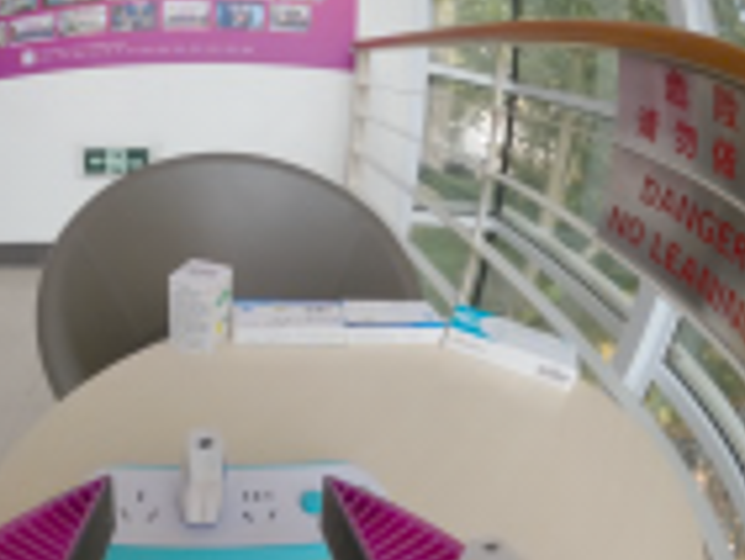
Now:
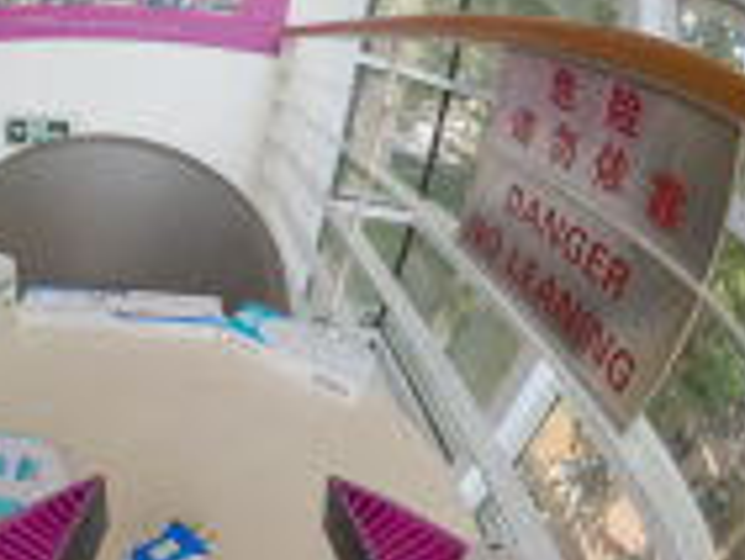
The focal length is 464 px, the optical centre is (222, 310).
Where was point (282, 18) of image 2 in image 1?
[352, 32]
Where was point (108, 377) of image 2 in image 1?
[359, 388]
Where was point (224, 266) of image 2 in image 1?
[360, 275]
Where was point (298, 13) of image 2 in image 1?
[367, 26]
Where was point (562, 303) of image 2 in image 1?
[704, 279]
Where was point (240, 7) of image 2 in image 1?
[310, 24]
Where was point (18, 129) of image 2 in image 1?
[95, 159]
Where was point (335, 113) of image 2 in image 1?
[415, 123]
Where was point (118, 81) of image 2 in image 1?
[197, 106]
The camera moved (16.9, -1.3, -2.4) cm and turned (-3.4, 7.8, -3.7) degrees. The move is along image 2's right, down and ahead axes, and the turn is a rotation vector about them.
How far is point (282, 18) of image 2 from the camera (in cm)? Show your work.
In image 1: (352, 32)
Lens distortion: too large to triangulate
Depth by eye ≈ 185.2 cm
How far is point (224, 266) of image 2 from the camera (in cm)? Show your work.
In image 1: (360, 275)
Lens distortion: small
Without the rotation = (360, 275) rotated by (3.4, -7.8, 3.7) degrees = (297, 255)
Disparity in x = 297 − 224 = 73 px
Pixels from centre = 297 − 222 = 75 px
Depth = (focal length × move right − pixels from centre × move ahead) / disparity = (464 × 16.9 − 75 × (-2.4)) / 73 = (7841.6 − (-180)) / 73 = 8021.6 / 73 = 109.9 cm
